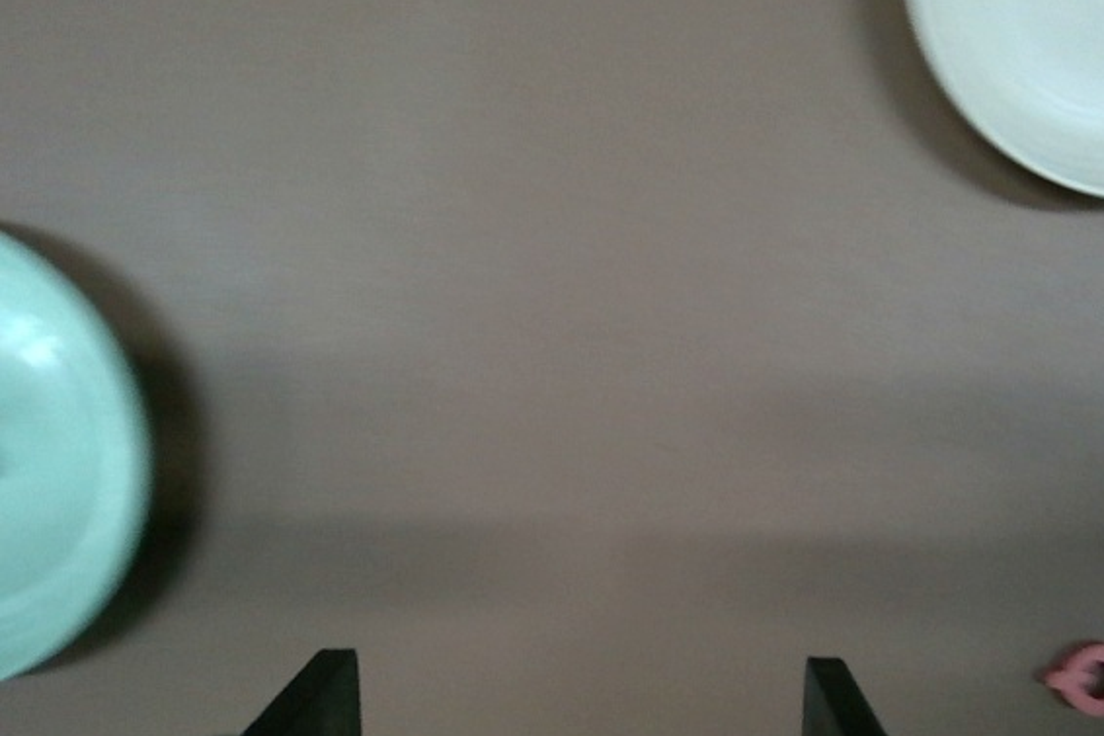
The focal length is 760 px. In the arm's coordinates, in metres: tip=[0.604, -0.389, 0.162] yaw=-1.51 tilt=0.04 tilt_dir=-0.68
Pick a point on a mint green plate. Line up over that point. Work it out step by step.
Mint green plate: pixel (75, 448)
Spot straight below the gripper: (597, 526)
Error right in the image ≈ -0.219 m
Error up in the image ≈ 0.041 m
Image right, in the arm's axes = (cos(yaw), sin(yaw)) = (cos(-1.51), sin(-1.51)) = (0.061, -0.998)
Image up, in the arm's axes = (-sin(yaw), cos(yaw)) = (0.998, 0.061)
Move = error right × image right + error up × image up = -0.219 × (0.061, -0.998) + 0.041 × (0.998, 0.061) = (0.028, 0.221) m
Target = tip + move = (0.604, -0.389) + (0.028, 0.221) = (0.632, -0.168) m
Distance to move = √(0.028² + 0.221²) = 0.223 m
Already lined up (within 0.02 m)? 0.223 ≥ 0.02, so no
